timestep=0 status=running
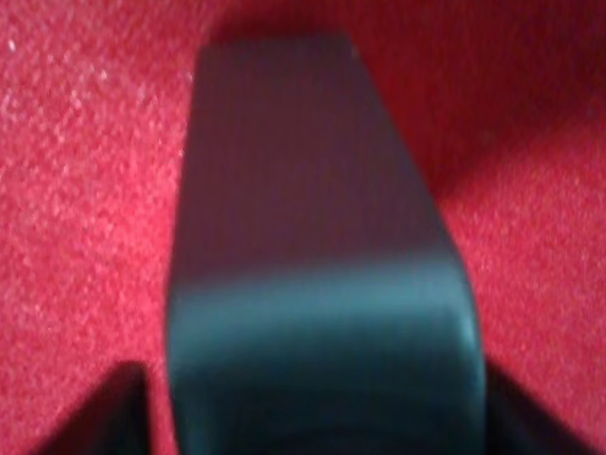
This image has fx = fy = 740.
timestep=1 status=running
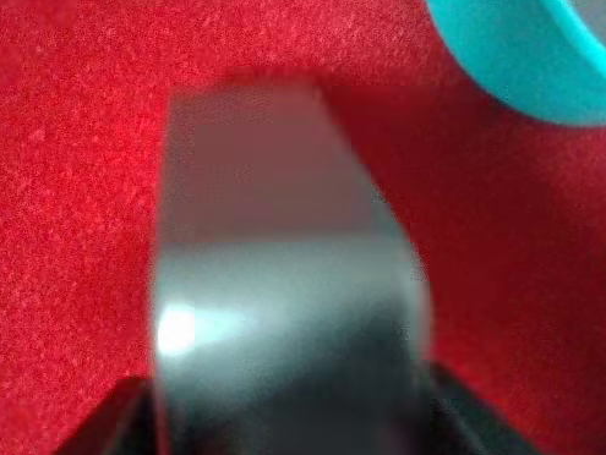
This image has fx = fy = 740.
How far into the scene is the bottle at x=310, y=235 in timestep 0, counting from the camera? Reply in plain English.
That's 9 centimetres.

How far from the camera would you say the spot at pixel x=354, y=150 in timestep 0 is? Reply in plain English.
It's roughly 11 centimetres from the lens.

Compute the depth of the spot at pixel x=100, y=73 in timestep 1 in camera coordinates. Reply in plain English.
Depth: 19 centimetres.

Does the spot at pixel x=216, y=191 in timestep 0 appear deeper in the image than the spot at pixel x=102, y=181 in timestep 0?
no

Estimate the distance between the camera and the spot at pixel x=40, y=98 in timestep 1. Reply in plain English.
Roughly 19 centimetres from the viewpoint.

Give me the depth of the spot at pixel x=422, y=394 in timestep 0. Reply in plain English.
The spot at pixel x=422, y=394 in timestep 0 sits about 9 centimetres away.

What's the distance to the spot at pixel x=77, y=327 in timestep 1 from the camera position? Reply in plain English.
I'd say 20 centimetres.

